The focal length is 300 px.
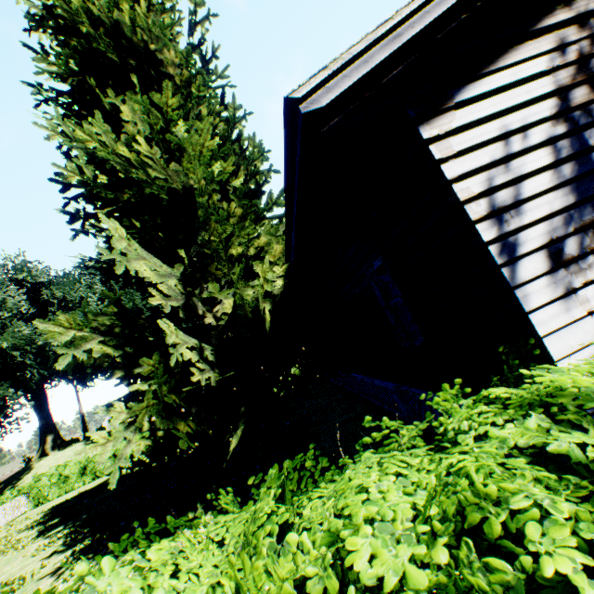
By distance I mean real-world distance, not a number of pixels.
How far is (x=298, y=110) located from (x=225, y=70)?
10.2 m

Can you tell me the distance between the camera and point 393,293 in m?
13.0

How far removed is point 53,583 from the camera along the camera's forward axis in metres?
7.30

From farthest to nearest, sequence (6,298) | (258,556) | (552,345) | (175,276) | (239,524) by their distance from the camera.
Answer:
(6,298), (175,276), (552,345), (239,524), (258,556)

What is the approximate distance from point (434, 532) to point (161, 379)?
16.7 feet

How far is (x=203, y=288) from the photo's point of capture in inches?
275

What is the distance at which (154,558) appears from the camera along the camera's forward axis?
1.36 metres

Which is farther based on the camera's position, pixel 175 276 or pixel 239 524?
pixel 175 276

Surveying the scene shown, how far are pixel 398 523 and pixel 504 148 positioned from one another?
344 cm

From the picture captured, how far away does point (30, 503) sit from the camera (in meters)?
23.5

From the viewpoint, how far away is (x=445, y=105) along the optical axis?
9.97 feet

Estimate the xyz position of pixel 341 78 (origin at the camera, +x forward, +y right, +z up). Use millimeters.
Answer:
(2434, 361, 1791)

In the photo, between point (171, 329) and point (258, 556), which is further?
point (171, 329)

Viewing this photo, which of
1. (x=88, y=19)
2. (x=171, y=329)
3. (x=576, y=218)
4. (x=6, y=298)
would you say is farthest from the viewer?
(x=6, y=298)

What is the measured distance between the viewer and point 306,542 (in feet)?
3.71

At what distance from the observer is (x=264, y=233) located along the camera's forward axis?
770cm

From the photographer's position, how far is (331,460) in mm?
7207

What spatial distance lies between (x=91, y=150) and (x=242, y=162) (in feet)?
14.9

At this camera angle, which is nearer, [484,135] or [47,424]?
[484,135]

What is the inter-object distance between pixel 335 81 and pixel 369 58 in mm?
381

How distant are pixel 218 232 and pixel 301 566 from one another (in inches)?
266

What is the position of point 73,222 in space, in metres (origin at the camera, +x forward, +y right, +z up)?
(9.07, -6.82, 2.28)

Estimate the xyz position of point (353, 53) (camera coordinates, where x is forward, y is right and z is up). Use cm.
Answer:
(238, 45, 195)
